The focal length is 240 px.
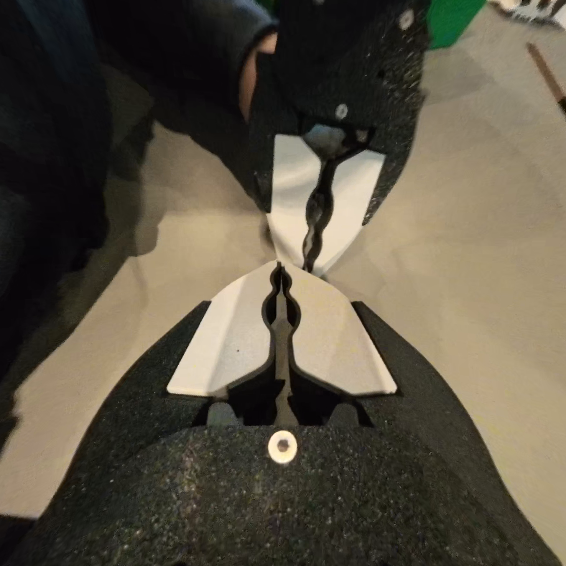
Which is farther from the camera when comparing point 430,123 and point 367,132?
point 430,123

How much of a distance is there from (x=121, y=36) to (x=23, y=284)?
22.7cm

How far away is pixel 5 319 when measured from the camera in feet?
0.383

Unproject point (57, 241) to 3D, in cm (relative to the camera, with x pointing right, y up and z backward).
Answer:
(-11.3, 2.1, -11.9)

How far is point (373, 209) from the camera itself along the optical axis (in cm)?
14.6

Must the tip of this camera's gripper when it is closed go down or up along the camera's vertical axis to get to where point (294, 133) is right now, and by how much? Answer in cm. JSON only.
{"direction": "up", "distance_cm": 6.8}

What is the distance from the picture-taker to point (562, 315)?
20.7 cm

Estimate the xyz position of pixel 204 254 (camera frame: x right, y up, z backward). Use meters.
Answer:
(-0.058, 0.021, -0.176)

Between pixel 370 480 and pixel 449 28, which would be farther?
pixel 449 28

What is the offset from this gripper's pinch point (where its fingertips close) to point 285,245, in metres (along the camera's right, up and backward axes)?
(0.001, 0.014, -0.008)

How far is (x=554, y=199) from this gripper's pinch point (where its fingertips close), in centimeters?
32.5

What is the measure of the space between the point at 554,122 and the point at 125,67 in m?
0.508

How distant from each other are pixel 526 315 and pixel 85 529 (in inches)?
11.36

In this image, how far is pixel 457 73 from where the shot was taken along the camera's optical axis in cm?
31.2

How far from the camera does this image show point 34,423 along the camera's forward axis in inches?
5.03

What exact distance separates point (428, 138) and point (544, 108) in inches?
8.28

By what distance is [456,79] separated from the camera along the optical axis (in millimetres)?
306

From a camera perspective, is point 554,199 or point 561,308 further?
point 554,199

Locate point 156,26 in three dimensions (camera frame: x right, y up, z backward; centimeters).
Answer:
(-9.4, 19.2, -17.7)

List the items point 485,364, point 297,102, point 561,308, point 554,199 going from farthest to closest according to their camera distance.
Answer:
point 554,199 → point 561,308 → point 485,364 → point 297,102

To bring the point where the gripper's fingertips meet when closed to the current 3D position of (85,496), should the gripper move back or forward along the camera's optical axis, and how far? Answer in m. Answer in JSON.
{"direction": "back", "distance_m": 0.098}

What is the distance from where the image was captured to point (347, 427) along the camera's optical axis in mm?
51

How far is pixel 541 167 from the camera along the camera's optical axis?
0.892ft

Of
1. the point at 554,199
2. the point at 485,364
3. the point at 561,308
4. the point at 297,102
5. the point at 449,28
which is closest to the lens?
the point at 297,102

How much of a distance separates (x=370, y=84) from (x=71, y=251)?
0.180 meters

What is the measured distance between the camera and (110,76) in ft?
0.718

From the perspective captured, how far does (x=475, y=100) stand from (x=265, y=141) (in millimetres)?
341
